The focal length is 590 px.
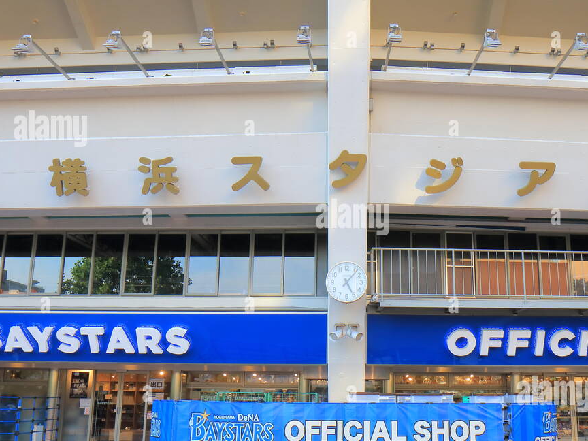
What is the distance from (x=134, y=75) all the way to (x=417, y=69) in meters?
7.97

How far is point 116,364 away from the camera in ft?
60.1

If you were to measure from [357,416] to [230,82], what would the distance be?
9.20 m

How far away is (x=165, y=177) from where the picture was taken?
16200mm

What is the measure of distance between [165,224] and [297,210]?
4353 mm

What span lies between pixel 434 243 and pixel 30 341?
12008 mm

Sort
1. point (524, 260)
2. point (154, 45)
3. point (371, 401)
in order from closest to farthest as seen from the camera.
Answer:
point (371, 401)
point (524, 260)
point (154, 45)

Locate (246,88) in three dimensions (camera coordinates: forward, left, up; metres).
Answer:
(16.39, 1.24, 3.54)

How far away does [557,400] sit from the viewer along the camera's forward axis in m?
17.0

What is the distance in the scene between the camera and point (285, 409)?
1367 centimetres

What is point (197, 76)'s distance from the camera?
16429 mm

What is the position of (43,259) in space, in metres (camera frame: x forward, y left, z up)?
(19.31, 7.77, -1.25)

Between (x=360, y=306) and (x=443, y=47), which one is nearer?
(x=360, y=306)

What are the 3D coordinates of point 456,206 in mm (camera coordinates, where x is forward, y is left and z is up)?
(15439, -4334, 374)

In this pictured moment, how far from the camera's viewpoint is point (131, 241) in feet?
62.2

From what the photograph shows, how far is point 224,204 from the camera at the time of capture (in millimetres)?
16143

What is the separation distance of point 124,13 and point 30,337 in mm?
10206

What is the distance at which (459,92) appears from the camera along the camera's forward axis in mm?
15910

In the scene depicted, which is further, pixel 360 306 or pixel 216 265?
pixel 216 265

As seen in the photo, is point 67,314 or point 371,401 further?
point 67,314

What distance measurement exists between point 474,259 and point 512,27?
756 centimetres

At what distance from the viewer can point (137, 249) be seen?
1889 cm

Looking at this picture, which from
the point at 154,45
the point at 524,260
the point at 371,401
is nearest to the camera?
the point at 371,401
